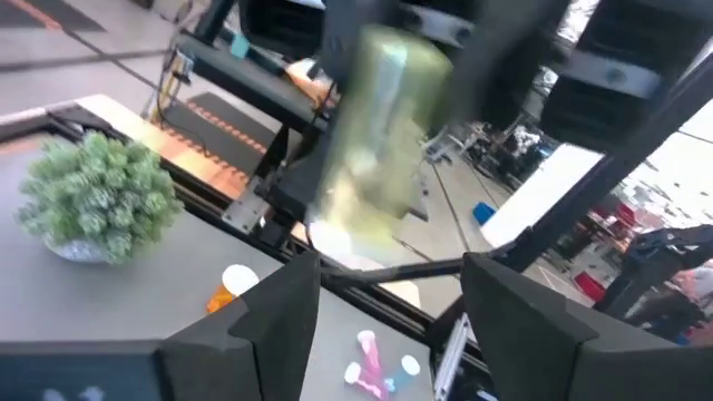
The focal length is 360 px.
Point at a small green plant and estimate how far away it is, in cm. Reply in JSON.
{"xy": [97, 187], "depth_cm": 34.8}
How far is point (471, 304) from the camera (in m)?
0.098
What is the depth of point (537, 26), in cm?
12.3
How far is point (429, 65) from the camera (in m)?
0.092
